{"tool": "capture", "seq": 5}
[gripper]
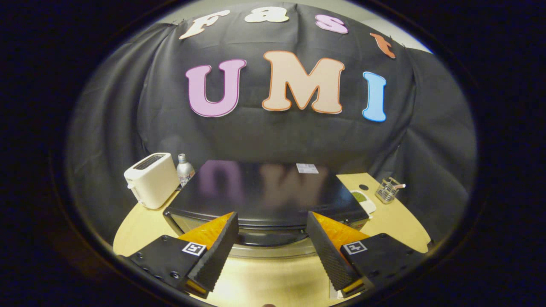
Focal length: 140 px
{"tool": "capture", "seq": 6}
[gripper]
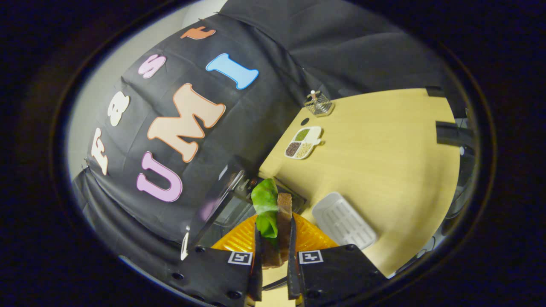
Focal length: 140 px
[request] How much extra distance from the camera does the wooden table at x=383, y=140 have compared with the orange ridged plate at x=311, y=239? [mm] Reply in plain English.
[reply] 179 millimetres farther.
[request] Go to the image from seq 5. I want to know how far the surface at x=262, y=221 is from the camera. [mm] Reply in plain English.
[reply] Its depth is about 177 millimetres.
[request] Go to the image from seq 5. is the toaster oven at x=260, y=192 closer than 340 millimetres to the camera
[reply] yep
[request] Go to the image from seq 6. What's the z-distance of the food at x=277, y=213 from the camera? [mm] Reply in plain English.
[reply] Around 123 millimetres.
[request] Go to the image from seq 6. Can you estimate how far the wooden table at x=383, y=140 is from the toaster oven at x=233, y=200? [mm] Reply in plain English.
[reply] roughly 375 millimetres
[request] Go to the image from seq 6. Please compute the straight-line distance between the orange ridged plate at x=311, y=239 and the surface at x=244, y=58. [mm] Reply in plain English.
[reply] Around 916 millimetres.
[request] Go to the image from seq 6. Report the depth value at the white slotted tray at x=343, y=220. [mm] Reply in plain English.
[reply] The depth is 220 millimetres.
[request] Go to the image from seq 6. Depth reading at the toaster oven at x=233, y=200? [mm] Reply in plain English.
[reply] The toaster oven at x=233, y=200 sits about 251 millimetres away.
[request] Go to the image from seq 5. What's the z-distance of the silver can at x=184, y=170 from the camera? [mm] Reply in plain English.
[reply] It's roughly 397 millimetres from the lens.
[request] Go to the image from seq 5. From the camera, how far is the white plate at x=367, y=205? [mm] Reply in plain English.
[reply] Depth: 422 millimetres.
